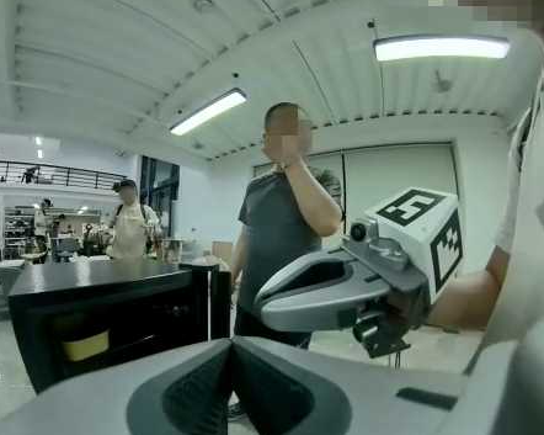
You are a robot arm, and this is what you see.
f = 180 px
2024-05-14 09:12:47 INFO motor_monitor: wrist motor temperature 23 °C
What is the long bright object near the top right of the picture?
It is a ceiling light.
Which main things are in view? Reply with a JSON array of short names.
["people", "black cabinet", "yellow object", "grey grippers", "white block with black-and-white markers", "ceiling lights", "railing"]
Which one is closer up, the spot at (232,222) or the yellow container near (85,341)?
the yellow container near (85,341)
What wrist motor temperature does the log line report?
The log line reports a wrist motor temperature of 23 °C.
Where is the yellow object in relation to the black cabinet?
The yellow object is inside the black cabinet.
